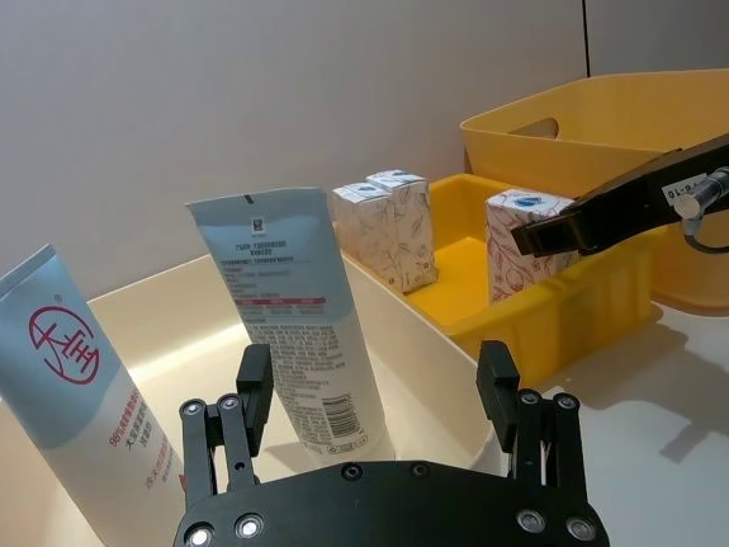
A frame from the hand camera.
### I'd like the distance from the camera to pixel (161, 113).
Roughly 41.4 centimetres.

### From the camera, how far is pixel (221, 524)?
Roughly 11.1 centimetres.

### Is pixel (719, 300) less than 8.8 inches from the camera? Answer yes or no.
No.

